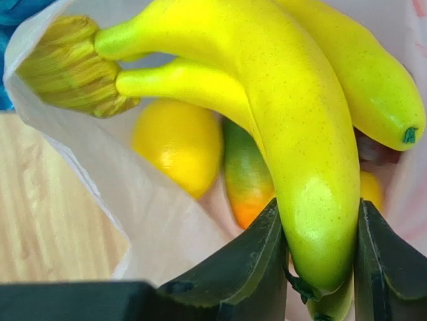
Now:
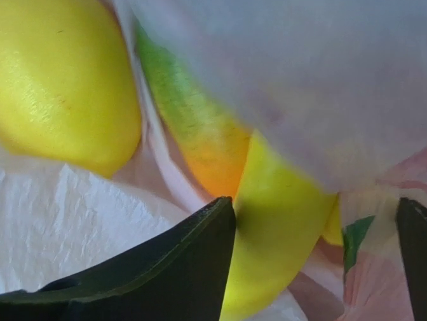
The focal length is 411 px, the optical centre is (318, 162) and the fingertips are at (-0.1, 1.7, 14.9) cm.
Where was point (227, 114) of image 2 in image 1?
[267, 183]
